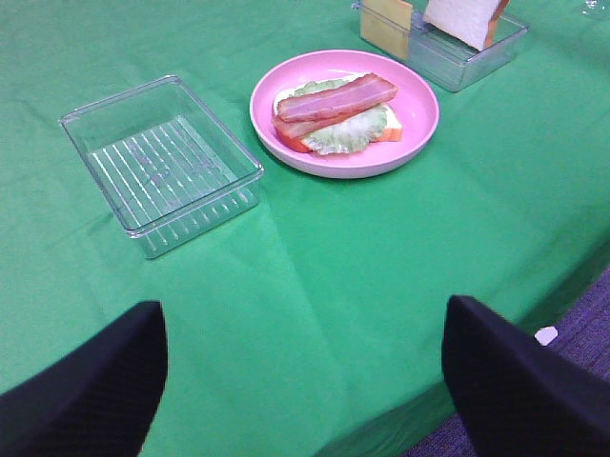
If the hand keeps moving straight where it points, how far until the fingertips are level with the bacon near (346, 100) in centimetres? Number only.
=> 43.2
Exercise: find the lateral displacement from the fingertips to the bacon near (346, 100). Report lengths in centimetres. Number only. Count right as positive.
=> 5.5
